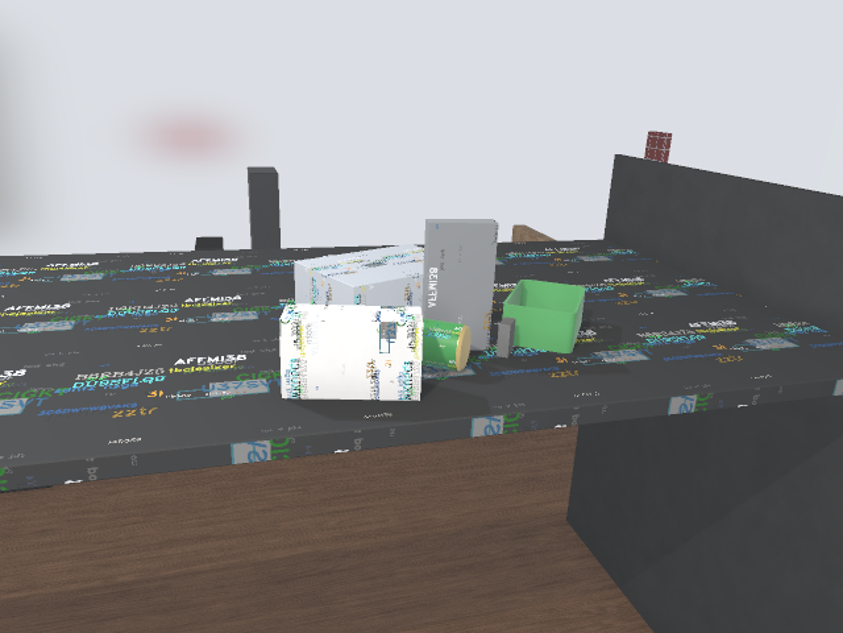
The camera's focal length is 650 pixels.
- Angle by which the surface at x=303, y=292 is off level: 90°
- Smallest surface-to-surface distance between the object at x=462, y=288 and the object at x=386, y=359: 103 mm
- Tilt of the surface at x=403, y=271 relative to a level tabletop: 2°
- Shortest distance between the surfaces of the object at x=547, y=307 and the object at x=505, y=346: 19 mm
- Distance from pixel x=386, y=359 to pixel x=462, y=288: 207 mm
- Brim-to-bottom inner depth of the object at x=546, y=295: 61 mm
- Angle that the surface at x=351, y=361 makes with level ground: 90°
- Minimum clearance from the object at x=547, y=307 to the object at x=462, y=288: 28 mm
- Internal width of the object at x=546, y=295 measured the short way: 104 mm
